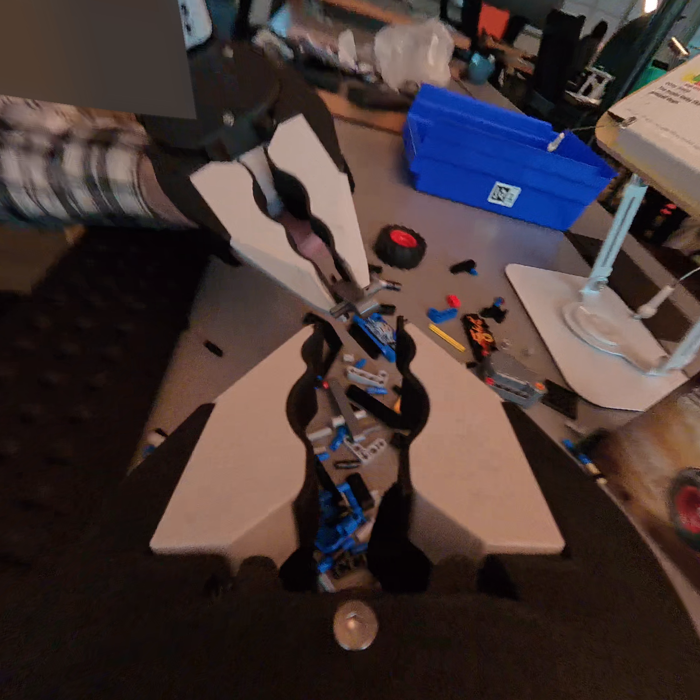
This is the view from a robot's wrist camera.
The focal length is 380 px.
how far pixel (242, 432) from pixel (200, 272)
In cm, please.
26.4 cm.

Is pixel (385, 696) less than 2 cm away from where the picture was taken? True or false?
False.

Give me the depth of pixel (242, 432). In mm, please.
84 mm.

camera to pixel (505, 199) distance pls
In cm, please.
58.4 cm.

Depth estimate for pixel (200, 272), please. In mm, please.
316 mm.

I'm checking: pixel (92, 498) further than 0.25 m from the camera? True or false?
False.

